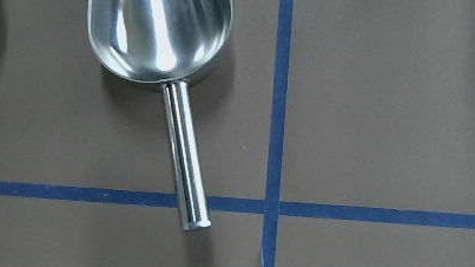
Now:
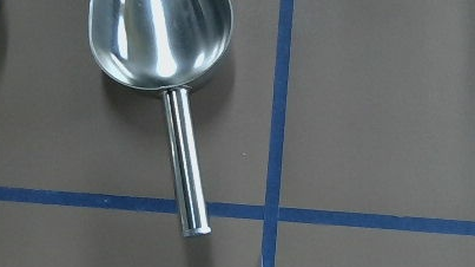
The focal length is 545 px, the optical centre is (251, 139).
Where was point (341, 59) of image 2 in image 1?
[341, 52]
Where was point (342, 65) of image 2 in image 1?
[342, 58]
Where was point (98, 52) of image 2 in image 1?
[97, 46]
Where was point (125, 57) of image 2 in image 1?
[124, 50]
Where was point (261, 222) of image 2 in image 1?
[261, 216]
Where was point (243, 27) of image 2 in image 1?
[243, 20]
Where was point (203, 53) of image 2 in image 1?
[203, 46]
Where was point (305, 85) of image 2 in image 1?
[306, 79]
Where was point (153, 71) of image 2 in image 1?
[153, 65]
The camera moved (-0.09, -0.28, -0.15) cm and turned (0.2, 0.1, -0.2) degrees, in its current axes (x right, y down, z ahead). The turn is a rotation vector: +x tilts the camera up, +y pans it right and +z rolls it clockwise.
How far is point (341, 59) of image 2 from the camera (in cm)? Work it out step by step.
Same point in image 1: (341, 52)
Lens distortion: small
Without the rotation = (341, 52) rotated by (-0.2, -0.1, 0.2) degrees = (340, 54)
Shift in y = 54 − 59 = -5 px, too small to triangulate
Estimated depth ≈ 39.8 cm
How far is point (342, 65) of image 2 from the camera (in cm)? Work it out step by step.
Same point in image 1: (342, 58)
Lens distortion: small
Without the rotation = (342, 58) rotated by (-0.2, -0.1, 0.2) degrees = (341, 60)
Shift in y = 60 − 65 = -5 px, too small to triangulate
Estimated depth ≈ 39.7 cm
